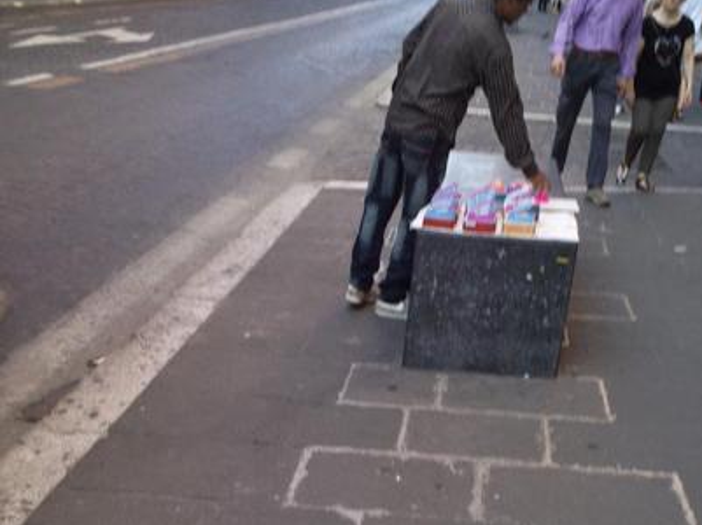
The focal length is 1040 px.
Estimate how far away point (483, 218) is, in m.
4.414
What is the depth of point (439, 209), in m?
4.441
